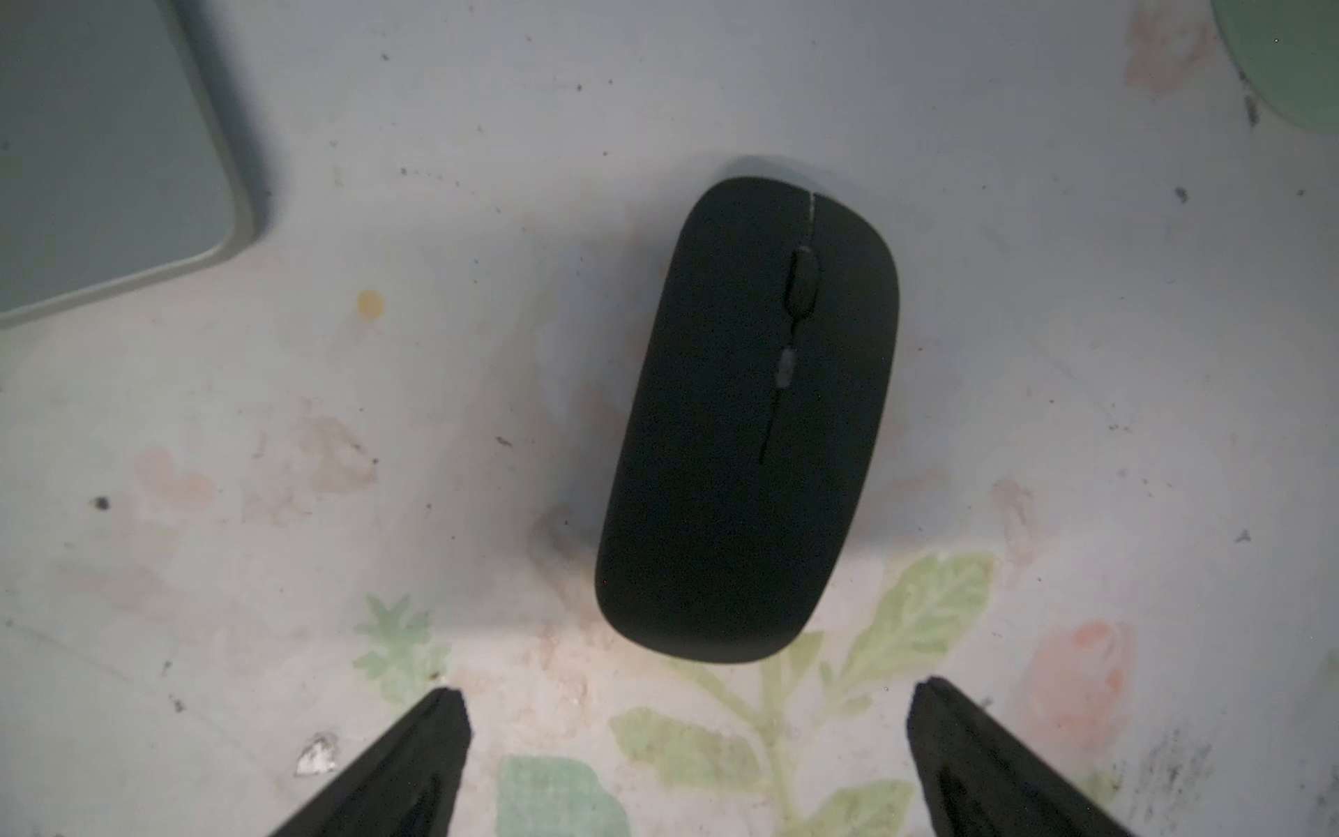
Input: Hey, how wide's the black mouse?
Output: ~5.9 centimeters
